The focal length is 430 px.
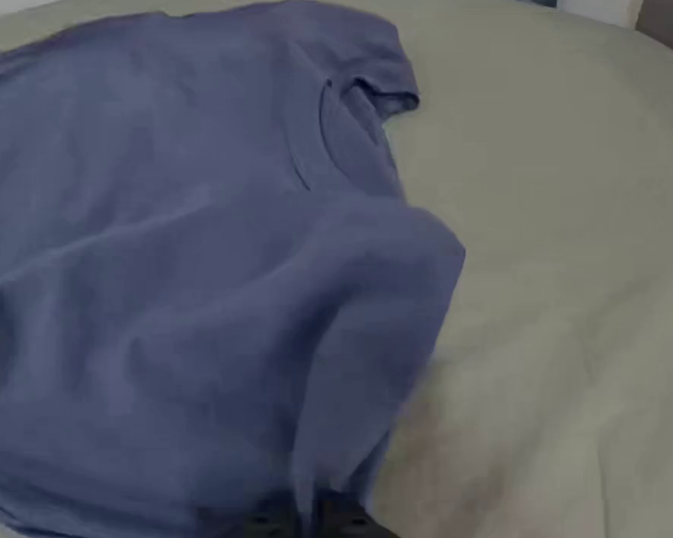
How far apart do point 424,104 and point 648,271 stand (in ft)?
0.621

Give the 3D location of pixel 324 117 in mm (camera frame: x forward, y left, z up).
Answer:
(237, 6, 86)

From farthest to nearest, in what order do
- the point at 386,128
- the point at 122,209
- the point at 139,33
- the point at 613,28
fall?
1. the point at 613,28
2. the point at 139,33
3. the point at 386,128
4. the point at 122,209

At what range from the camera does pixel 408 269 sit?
15.7cm

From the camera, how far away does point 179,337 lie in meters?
0.137

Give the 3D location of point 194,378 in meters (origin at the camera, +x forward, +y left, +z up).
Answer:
(0.132, 0.046, -0.035)

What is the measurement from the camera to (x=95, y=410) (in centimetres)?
12.4

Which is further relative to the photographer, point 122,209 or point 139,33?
point 139,33

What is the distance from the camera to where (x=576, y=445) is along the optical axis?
0.452 feet

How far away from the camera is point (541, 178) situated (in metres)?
0.246

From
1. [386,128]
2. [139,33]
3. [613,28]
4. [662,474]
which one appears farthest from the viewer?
[613,28]

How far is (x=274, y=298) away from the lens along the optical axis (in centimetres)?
14.4

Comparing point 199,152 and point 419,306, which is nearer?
point 419,306

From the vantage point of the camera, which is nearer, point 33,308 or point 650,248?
point 33,308

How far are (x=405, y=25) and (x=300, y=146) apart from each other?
0.336m

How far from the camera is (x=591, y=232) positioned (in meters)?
0.216

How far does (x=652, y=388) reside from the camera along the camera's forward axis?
0.503 feet

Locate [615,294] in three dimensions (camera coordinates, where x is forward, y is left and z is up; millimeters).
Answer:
(187, -139, -10)

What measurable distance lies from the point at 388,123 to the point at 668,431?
0.237 metres

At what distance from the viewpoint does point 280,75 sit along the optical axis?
264 mm

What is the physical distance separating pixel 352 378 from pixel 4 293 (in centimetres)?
14.5

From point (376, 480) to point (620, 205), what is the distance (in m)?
0.227

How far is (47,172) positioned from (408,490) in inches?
9.70
